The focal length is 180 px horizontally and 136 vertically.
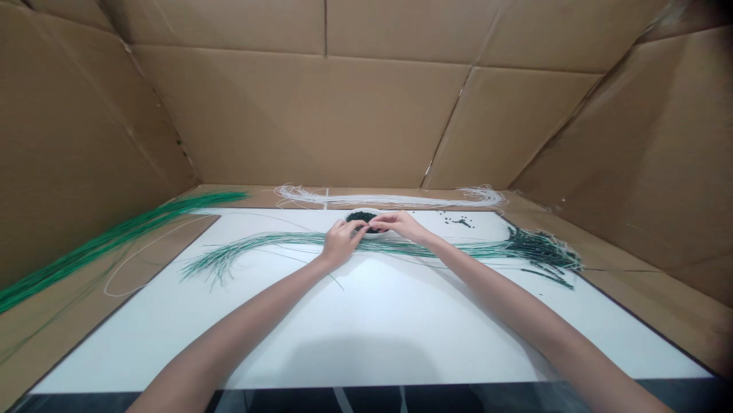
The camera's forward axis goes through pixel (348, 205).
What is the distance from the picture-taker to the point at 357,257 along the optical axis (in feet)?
1.188

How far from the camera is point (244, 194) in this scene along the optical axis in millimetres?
571

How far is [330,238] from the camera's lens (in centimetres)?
32.9

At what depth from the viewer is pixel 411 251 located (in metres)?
0.382

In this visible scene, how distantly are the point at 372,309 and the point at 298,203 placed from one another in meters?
0.390

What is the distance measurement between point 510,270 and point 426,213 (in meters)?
0.239

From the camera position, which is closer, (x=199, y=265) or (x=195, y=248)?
(x=199, y=265)

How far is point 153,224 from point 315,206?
1.239ft

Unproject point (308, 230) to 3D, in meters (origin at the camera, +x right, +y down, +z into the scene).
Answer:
(-0.095, 0.078, 0.434)

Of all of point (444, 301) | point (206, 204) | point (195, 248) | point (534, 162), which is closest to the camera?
point (444, 301)

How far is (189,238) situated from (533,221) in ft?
2.879

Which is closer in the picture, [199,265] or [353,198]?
[199,265]

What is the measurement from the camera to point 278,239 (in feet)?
1.305

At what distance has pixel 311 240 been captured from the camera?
1.297 ft

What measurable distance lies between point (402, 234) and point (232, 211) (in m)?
0.441

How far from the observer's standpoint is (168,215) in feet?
1.471

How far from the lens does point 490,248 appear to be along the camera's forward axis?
0.392 meters

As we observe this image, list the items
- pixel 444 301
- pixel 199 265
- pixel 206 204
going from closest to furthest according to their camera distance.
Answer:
pixel 444 301 < pixel 199 265 < pixel 206 204

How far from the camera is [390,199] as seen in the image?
0.577 meters

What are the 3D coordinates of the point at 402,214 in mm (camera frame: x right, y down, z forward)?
(104, 21, 343)

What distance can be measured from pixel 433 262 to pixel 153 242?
0.577 metres

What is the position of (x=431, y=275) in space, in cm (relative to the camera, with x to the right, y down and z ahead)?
(15.5, 16.9, 33.4)
